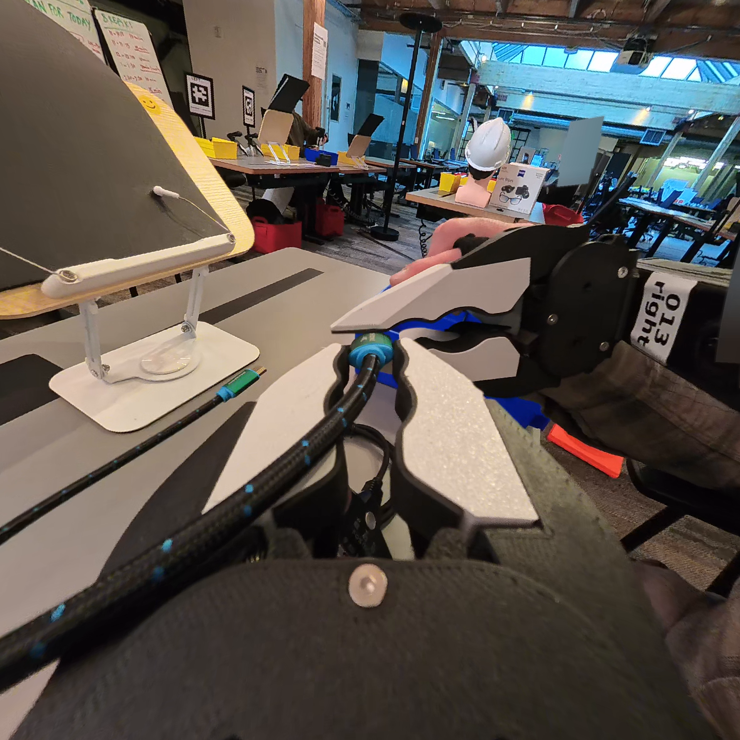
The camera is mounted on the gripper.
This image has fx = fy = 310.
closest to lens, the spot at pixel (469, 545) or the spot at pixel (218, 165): The spot at pixel (469, 545).
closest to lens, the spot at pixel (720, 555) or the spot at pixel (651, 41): The spot at pixel (720, 555).
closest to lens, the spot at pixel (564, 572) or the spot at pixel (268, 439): The spot at pixel (564, 572).
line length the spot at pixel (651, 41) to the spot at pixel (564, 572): 809.8 centimeters.
